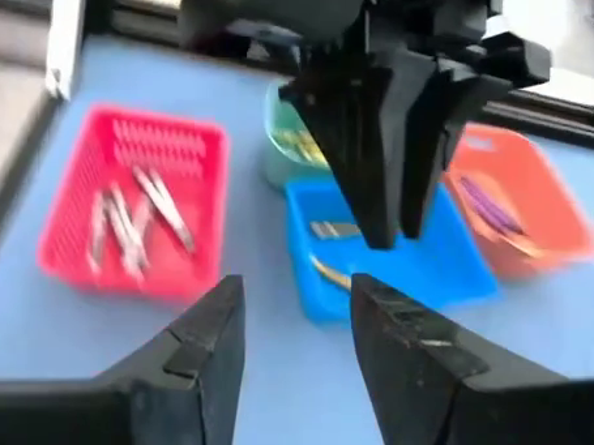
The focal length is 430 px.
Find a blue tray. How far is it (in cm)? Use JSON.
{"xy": [435, 268], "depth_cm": 37.9}
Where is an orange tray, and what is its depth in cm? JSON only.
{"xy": [499, 158], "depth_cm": 46.8}
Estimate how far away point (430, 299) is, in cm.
33.0
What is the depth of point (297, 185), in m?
0.344
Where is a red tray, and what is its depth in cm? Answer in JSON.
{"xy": [174, 145], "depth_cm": 37.2}
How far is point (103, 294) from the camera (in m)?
0.320
